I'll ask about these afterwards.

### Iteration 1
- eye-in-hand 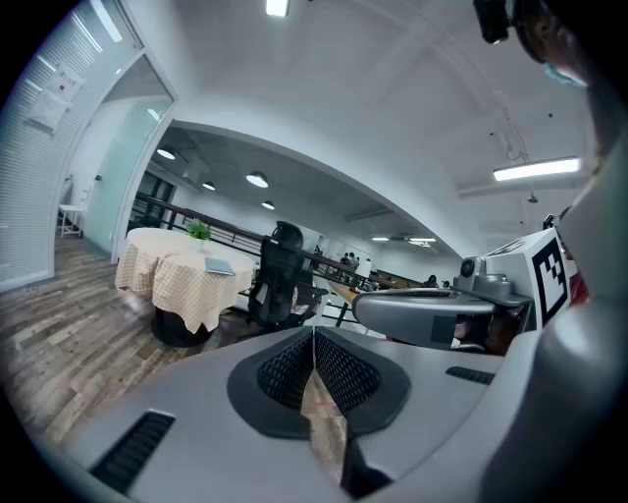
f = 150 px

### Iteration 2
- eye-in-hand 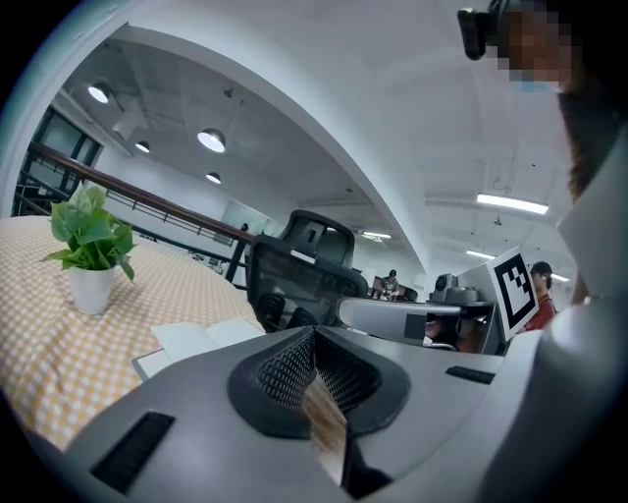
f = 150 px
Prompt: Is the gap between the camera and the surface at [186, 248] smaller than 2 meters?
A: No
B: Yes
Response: B: Yes

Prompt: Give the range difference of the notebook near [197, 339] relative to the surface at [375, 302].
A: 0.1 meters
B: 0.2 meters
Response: A: 0.1 meters

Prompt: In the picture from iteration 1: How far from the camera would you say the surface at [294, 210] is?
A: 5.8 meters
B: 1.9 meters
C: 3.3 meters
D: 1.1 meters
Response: A: 5.8 meters

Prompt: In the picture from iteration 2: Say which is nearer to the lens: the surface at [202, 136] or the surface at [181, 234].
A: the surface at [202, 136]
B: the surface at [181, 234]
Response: A: the surface at [202, 136]

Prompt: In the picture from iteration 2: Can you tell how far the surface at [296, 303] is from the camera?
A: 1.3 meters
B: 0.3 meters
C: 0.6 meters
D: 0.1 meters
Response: C: 0.6 meters

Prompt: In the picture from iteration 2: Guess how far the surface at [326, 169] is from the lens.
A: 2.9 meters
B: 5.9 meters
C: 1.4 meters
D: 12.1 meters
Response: A: 2.9 meters

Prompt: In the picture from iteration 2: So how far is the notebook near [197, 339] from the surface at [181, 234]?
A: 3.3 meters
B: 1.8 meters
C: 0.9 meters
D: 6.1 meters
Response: D: 6.1 meters

